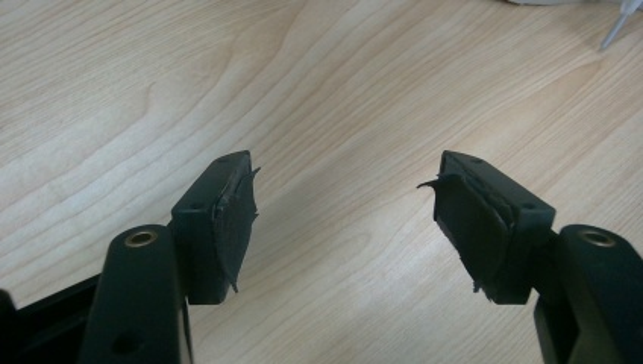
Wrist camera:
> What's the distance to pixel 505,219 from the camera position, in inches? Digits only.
2.9
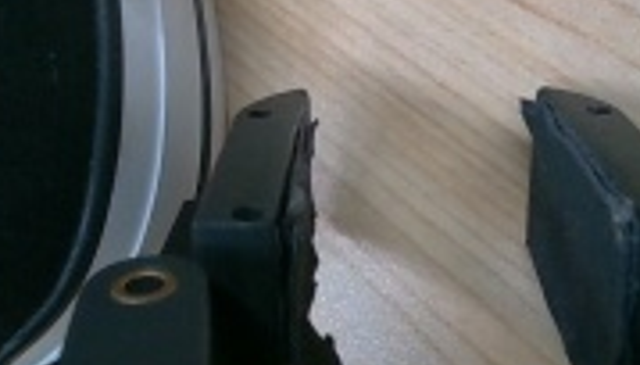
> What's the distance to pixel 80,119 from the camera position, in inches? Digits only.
3.6
